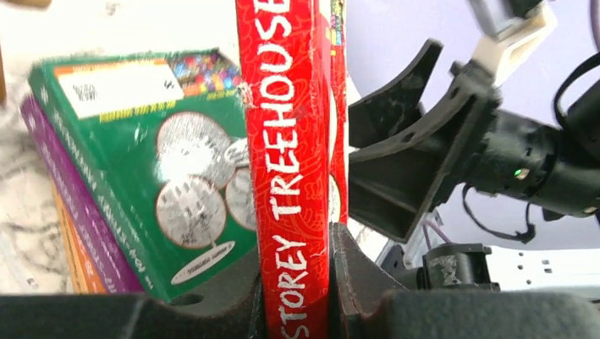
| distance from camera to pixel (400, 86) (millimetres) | 285 |
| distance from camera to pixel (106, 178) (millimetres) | 199 |
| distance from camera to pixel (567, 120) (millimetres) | 217 |
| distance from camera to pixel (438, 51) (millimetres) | 275 |
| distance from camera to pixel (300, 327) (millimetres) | 86 |
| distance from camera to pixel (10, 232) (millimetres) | 235 |
